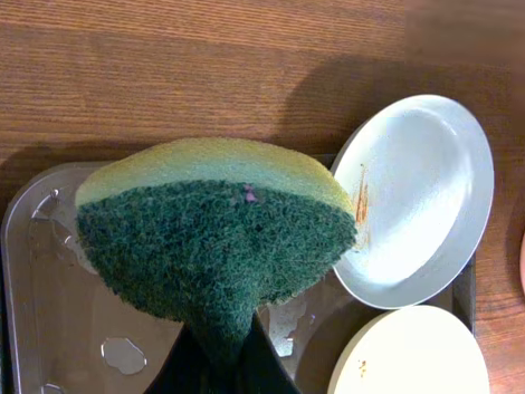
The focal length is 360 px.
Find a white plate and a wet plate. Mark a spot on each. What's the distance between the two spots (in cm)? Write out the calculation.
White plate: at (412, 166), depth ≈ 33.3 cm
Wet plate: at (89, 345), depth ≈ 25.8 cm
Difference across the image ≈ 30.1 cm
Depth difference = 33.3 − 25.8 = 7.5 cm
Distance = √(difference across the image² + depth difference²) = √(30.1² + 7.5²) = 31.0 cm
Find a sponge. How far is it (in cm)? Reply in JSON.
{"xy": [217, 222], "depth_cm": 7.0}
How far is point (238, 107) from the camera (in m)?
0.29
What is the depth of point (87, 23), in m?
0.25
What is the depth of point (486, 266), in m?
0.39
